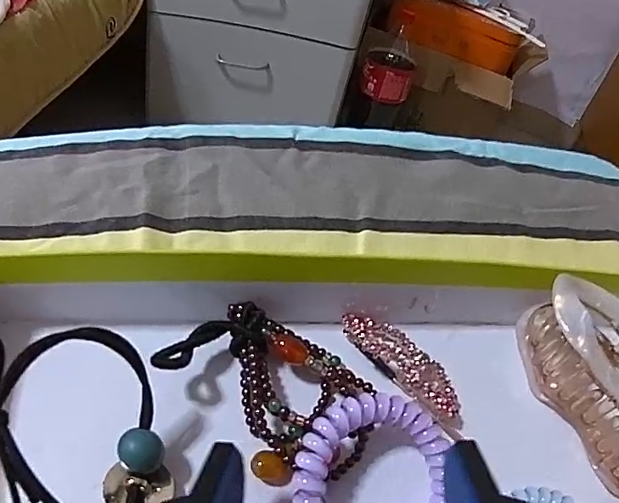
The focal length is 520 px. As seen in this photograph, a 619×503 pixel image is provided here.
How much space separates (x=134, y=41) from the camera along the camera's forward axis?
0.942m

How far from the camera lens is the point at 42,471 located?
0.130 meters

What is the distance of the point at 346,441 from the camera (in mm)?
148

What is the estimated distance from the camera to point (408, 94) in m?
1.072

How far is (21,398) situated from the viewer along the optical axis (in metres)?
0.144

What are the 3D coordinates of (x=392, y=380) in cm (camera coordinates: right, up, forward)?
(2.8, -4.4, 17.3)

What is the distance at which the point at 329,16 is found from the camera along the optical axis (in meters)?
0.819

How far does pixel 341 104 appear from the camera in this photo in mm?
967

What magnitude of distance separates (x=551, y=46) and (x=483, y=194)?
1.175 metres

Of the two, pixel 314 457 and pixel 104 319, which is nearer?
pixel 314 457

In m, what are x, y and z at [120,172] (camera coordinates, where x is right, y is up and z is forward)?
(-0.084, 0.036, 0.220)

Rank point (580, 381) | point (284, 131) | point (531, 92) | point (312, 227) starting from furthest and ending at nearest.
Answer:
point (531, 92), point (284, 131), point (312, 227), point (580, 381)

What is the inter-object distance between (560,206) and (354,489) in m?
0.204

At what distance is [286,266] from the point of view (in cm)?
16.5

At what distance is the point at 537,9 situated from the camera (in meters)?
1.117

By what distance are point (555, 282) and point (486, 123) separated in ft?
3.435

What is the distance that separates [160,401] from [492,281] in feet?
0.406

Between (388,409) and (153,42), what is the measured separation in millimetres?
928

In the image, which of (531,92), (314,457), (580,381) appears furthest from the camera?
(531,92)

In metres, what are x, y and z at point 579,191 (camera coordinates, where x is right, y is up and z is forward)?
(0.163, 0.040, 0.287)

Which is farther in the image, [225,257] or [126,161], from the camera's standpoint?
[126,161]

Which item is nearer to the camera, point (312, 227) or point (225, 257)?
point (225, 257)

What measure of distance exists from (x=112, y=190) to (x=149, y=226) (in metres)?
0.028
